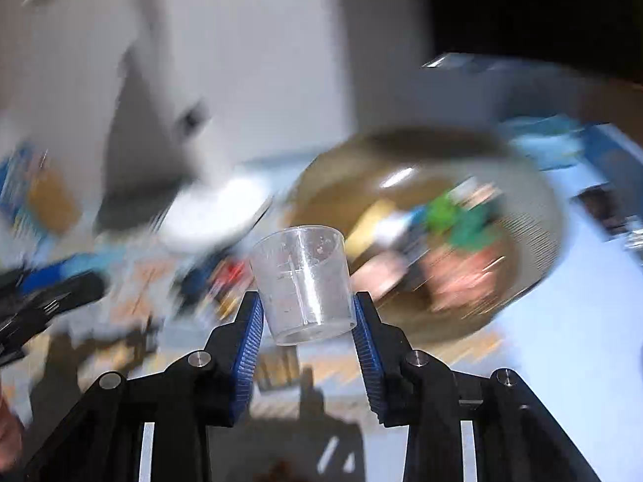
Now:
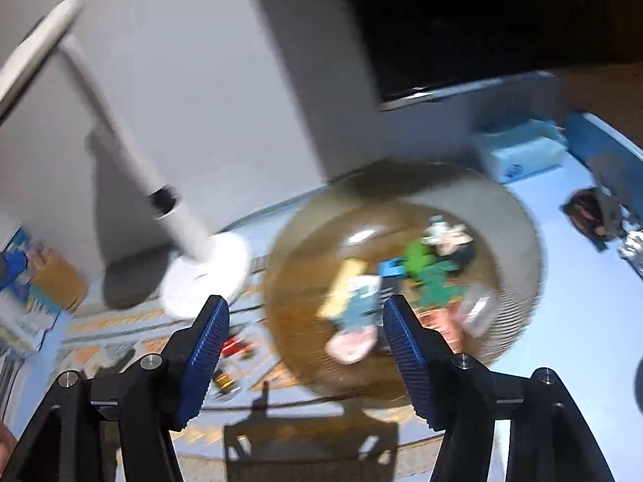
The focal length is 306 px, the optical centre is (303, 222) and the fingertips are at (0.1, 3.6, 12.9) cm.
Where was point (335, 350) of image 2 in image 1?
[361, 280]
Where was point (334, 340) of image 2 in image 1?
[360, 270]
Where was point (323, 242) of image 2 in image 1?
[352, 184]
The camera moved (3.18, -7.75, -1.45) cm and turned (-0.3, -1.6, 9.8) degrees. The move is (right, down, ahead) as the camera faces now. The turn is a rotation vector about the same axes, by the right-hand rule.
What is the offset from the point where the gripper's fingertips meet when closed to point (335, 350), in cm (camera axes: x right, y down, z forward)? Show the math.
Match in image 1: (361, 280)
Lens distortion: too large to triangulate
Depth by eye ≈ 26.0 cm
Right of the camera ≈ 2.9 cm
Down from the camera ≈ 11.6 cm
Offset = (right, down, depth) - fingertips = (2.9, 11.6, 26.0) - (0.1, 3.6, 12.9) = (2.8, 8.0, 13.1) cm
If I closed now, would that point be between the fingertips? no
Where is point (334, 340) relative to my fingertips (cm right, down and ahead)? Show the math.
Match in image 1: (360, 270)
Lens distortion: too large to triangulate
Depth by eye ≈ 26.9 cm
Right of the camera ≈ 2.9 cm
Down from the camera ≈ 11.0 cm
Offset = (right, down, depth) - fingertips = (2.9, 11.0, 26.9) - (0.1, 3.6, 12.9) = (2.8, 7.4, 14.0) cm
If I closed now, would that point be between the fingertips? no
